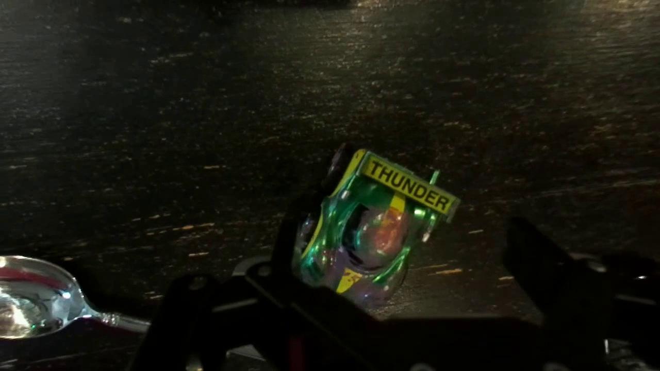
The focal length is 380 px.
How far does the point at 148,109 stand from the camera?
20.3 cm

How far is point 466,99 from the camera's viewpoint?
0.738 feet

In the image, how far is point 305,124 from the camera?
0.703 ft

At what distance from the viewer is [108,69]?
199 mm

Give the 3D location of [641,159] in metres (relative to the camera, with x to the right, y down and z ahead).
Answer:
(0.198, -0.018, 0.242)

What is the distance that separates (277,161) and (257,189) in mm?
20

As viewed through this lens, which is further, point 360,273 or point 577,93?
point 577,93

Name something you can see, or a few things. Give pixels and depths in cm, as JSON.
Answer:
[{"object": "spoon", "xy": [36, 299], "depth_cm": 18.8}]

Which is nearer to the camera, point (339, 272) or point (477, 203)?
point (339, 272)

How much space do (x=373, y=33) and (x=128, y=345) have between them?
22.4 cm

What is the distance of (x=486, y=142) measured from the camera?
0.229m

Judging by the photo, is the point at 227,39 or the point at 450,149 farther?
the point at 450,149

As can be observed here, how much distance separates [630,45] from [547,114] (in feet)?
0.227

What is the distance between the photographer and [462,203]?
230 millimetres

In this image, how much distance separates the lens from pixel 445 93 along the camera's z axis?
22.3 cm

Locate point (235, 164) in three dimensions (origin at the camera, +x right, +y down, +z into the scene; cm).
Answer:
(-5.4, -1.3, 21.1)

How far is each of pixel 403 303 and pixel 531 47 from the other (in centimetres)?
17.3

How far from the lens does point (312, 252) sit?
0.610 ft
